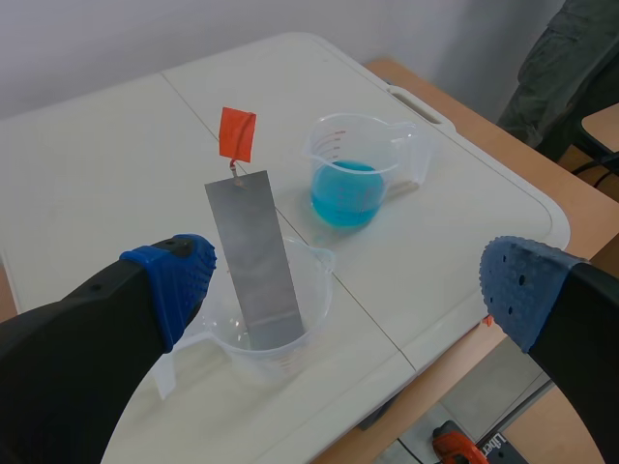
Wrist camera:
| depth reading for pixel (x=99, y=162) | 0.433 m |
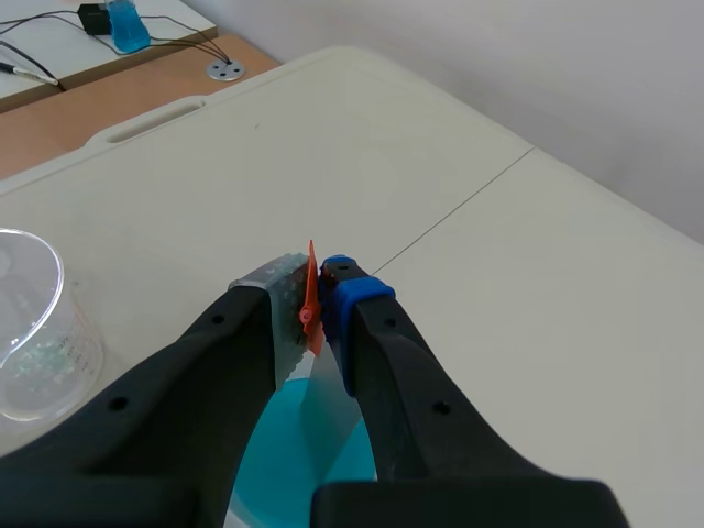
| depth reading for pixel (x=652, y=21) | 0.430 m |
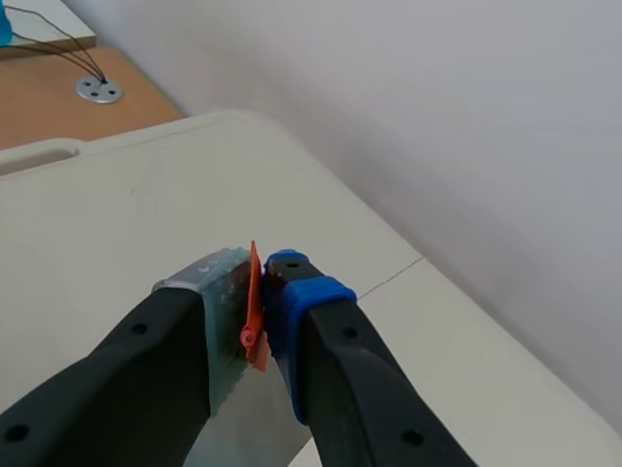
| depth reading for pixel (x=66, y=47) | 0.951 m |
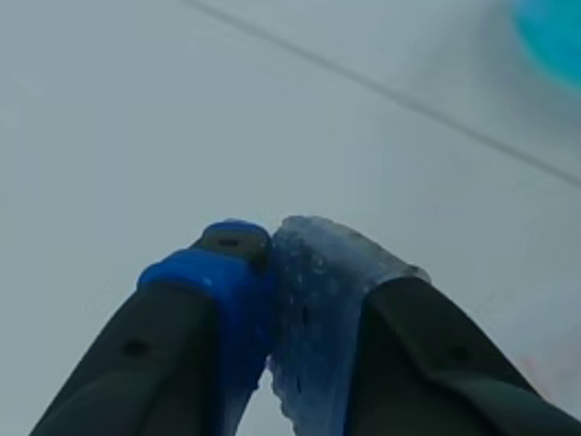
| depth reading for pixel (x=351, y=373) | 0.108 m |
